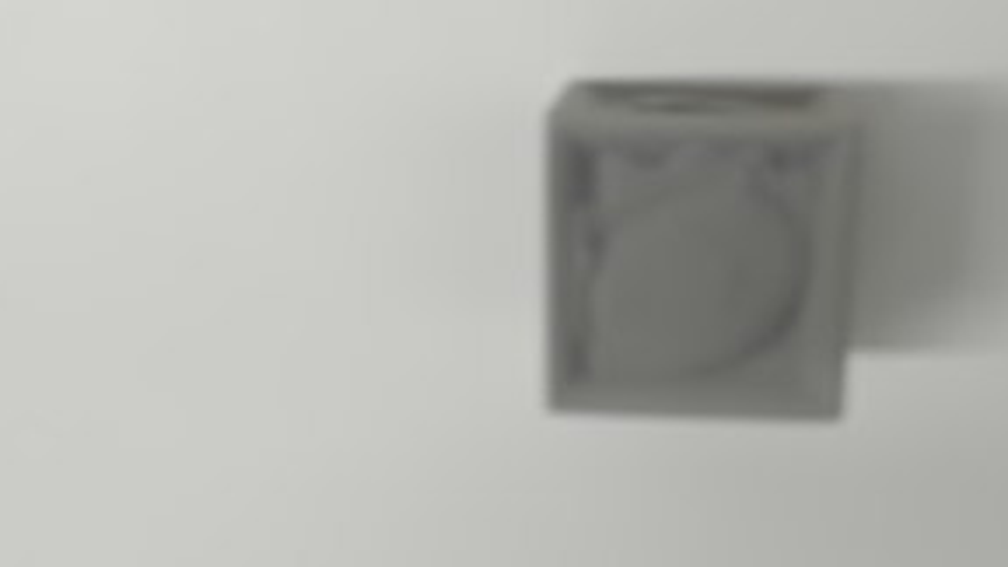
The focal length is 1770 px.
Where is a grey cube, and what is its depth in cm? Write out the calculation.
Position in the image: (698, 197)
Edge pixels: (551, 244), (852, 253)
Apparent size = sqrt((852 - 551)^2 + (253 - 244)^2) = 301 px
Physical size ≈ 5.2 cm
Distance from the camera = focal length * physical size / apparent size = 1770 * 5.2 / 301 = 30.6 cm
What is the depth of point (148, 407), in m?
0.368
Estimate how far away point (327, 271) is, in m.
0.359
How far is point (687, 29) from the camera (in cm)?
34.4
